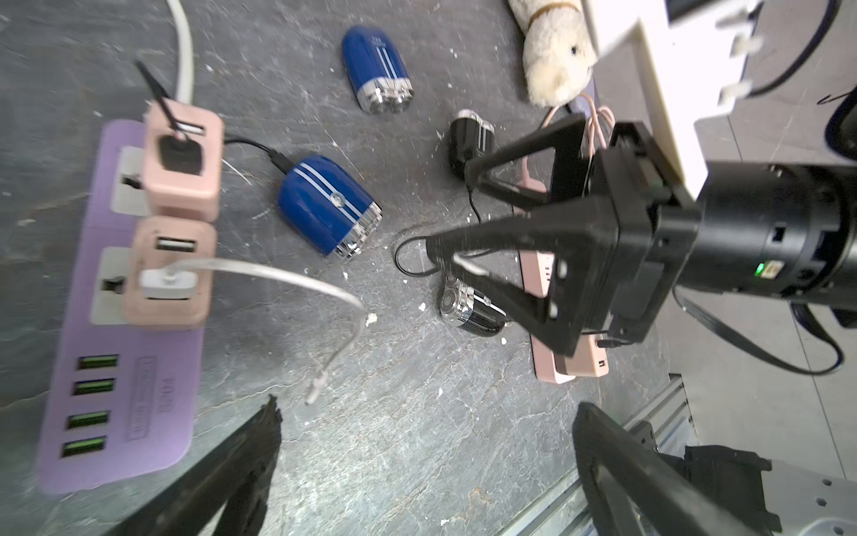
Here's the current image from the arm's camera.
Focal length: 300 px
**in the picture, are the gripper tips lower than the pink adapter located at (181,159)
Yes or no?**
Yes

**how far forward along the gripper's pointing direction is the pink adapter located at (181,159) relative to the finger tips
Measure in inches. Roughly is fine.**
2 inches

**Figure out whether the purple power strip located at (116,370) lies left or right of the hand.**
Left

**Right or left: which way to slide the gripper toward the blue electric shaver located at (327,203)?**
Left

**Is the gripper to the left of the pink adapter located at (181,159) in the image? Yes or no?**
No

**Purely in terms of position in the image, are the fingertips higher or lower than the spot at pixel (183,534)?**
Higher

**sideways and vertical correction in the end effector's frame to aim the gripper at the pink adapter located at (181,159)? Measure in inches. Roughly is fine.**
Left 4 inches, up 3 inches

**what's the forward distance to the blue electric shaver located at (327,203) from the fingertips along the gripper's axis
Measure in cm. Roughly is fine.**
14 centimetres

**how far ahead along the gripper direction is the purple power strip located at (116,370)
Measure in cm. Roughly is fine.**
4 centimetres

